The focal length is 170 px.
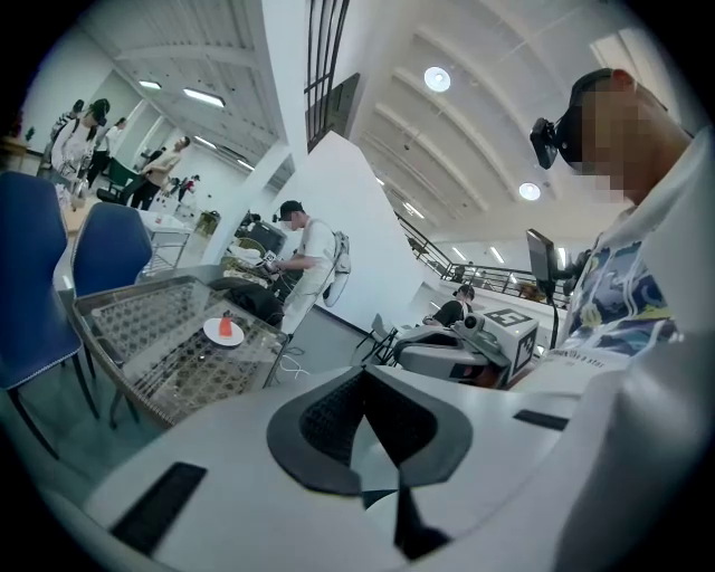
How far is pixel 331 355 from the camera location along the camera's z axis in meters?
2.14

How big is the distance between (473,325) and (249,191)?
3.14 meters

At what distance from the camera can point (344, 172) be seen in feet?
10.79

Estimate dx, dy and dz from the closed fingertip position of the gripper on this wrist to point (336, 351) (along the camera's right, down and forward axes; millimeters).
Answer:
(-333, 922, 2255)

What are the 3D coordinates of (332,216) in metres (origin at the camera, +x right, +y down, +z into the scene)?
(-0.556, -1.440, 3.357)

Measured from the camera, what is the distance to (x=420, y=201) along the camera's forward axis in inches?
296.27

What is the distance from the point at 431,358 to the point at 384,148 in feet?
25.20

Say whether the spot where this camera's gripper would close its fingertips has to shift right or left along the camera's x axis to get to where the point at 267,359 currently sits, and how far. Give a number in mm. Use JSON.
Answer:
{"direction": "left", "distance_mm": 362}

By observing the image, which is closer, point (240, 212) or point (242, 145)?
point (240, 212)

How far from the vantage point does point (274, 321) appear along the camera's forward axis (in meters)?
1.03

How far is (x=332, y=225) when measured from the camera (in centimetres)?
338.4

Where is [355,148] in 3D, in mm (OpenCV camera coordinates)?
(-74, -3171, 3275)

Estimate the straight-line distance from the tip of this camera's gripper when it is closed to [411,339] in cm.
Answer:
10.2

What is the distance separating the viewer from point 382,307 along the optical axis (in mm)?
4049

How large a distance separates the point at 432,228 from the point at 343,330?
7.91 metres

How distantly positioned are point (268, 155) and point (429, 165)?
5758 millimetres

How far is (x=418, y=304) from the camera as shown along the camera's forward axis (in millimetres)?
5457

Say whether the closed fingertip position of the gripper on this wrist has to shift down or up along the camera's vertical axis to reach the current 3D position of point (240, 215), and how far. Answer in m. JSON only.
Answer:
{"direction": "up", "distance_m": 1.188}

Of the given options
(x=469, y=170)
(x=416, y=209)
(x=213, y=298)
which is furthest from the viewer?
(x=416, y=209)

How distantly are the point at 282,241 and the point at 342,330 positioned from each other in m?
2.03

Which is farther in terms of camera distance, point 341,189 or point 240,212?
point 341,189

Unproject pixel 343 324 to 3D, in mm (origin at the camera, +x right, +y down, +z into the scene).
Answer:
(-345, 886, 3696)

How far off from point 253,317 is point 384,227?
353.5 cm

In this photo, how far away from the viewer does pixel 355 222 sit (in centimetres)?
352.4

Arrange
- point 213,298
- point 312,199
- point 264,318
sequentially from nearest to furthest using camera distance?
1. point 213,298
2. point 264,318
3. point 312,199

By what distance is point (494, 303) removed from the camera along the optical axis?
3.65 m
